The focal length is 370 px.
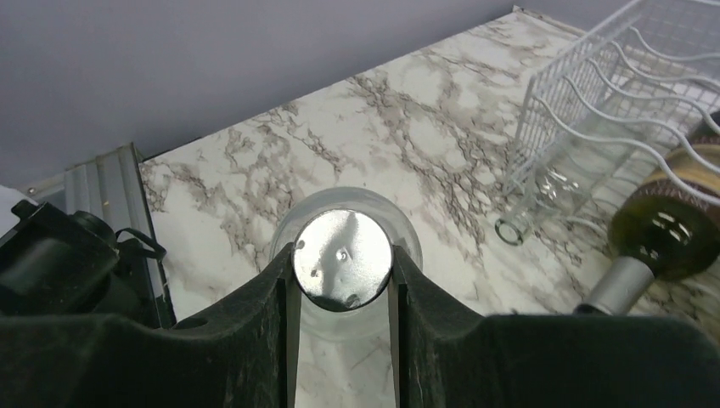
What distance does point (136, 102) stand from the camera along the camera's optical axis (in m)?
0.499

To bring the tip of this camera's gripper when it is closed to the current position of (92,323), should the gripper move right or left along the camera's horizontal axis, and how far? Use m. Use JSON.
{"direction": "left", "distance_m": 0.021}

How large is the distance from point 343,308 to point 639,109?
52.9 cm

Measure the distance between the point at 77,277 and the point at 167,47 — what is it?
0.341 metres

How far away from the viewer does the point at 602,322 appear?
3.4 cm

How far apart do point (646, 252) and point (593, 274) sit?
6.1 cm

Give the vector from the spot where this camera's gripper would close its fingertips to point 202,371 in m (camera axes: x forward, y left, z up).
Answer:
(-0.098, 0.017, -0.004)

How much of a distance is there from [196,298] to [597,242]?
1.306 ft

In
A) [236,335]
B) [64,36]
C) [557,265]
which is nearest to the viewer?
[236,335]

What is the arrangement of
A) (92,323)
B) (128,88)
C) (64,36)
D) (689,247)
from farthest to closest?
1. (128,88)
2. (64,36)
3. (689,247)
4. (92,323)

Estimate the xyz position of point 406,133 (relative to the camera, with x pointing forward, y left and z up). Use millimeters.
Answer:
(490, -59, 96)

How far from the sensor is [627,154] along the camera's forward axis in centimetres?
42.6

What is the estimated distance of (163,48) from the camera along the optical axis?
0.473 m

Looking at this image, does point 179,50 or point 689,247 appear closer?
point 689,247

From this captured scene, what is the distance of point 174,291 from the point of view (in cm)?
37.1

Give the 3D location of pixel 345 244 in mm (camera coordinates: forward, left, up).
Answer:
(126, 6, -13)

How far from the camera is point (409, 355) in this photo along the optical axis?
0.268 feet

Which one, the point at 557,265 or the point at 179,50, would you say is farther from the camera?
the point at 179,50

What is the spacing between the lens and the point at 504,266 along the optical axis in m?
0.350

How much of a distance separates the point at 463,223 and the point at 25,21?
1.693ft

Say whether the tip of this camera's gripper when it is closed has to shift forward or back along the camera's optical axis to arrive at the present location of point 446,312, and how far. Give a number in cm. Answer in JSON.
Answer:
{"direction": "back", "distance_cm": 6.9}

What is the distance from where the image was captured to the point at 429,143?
0.474 m

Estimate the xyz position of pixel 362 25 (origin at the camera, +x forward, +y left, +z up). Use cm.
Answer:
(59.7, 0.0, 29.5)

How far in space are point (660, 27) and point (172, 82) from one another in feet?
2.311

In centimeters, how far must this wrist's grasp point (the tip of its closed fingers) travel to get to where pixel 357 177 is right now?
30.4

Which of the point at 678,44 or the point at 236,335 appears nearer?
the point at 236,335

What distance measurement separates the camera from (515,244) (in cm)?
36.5
